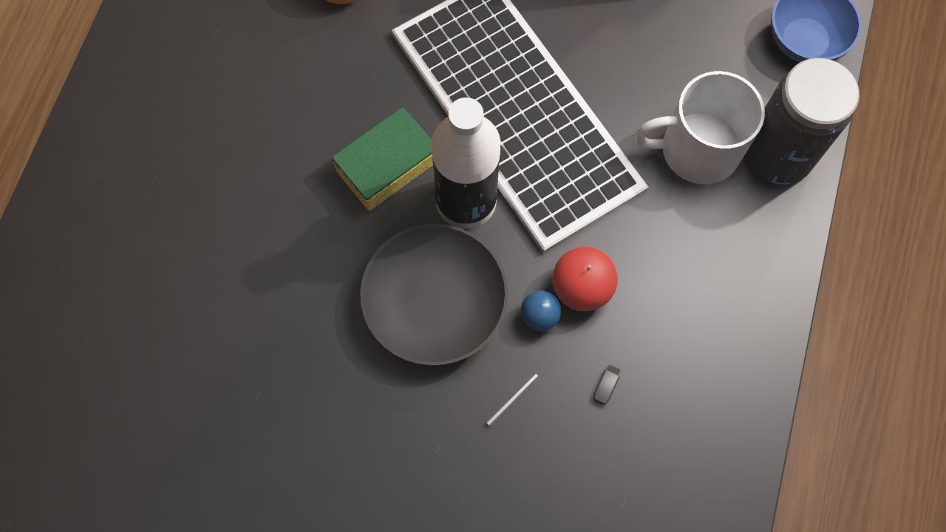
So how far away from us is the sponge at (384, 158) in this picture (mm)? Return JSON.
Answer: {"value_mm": 1049}
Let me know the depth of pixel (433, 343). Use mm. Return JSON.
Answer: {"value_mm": 1018}
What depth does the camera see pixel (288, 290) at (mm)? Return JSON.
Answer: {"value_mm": 1041}
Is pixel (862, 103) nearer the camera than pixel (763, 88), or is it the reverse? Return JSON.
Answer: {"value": "pixel (763, 88)"}
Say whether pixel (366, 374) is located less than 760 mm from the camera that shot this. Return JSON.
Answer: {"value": false}
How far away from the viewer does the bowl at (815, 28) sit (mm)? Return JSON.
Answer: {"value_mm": 1135}
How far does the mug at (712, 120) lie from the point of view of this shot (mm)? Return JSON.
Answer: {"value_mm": 1099}
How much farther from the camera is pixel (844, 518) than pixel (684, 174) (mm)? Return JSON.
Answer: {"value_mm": 708}
